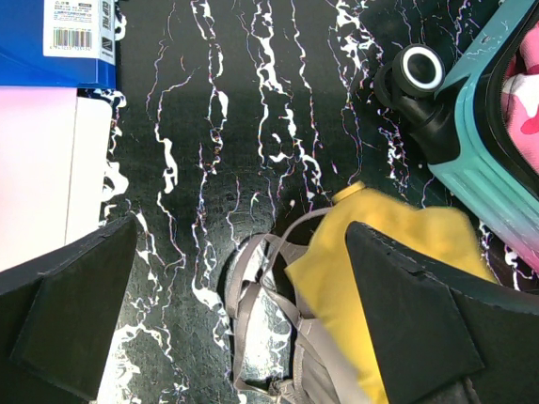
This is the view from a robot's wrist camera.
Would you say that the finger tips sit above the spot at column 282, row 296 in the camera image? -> Yes.
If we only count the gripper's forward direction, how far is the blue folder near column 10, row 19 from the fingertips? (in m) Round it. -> 0.22 metres forward.
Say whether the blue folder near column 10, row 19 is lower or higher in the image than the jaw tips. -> The blue folder near column 10, row 19 is higher in the image.
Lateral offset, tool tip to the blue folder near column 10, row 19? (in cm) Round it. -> 20 centimetres left, roughly.
